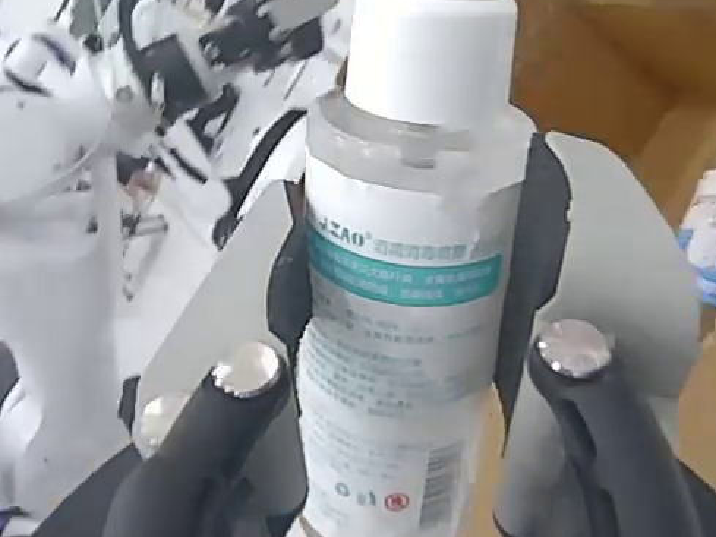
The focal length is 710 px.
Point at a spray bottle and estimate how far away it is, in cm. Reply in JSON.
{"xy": [422, 147], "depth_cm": 10.8}
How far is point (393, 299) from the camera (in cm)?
11.3
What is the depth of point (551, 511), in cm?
8.2
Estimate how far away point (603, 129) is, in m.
0.596
